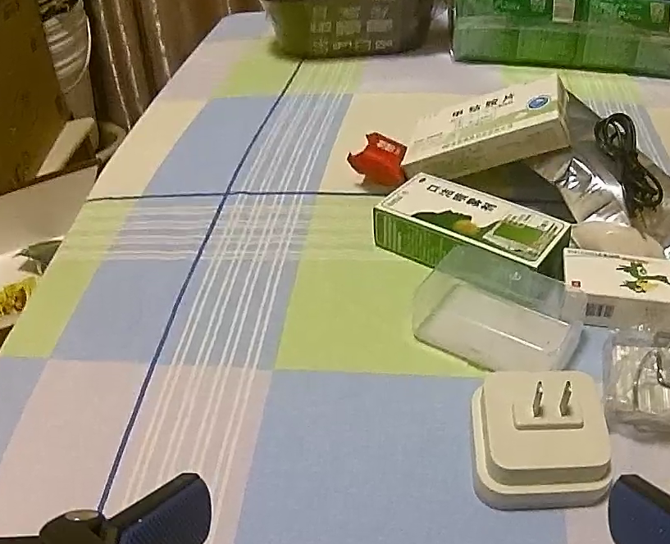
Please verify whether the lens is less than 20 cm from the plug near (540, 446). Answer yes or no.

No

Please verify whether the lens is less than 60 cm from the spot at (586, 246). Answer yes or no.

Yes

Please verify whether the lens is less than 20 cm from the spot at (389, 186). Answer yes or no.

No

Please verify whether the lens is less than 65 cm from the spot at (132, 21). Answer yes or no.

No

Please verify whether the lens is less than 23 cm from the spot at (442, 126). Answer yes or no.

No

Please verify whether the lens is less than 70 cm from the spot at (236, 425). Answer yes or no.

Yes

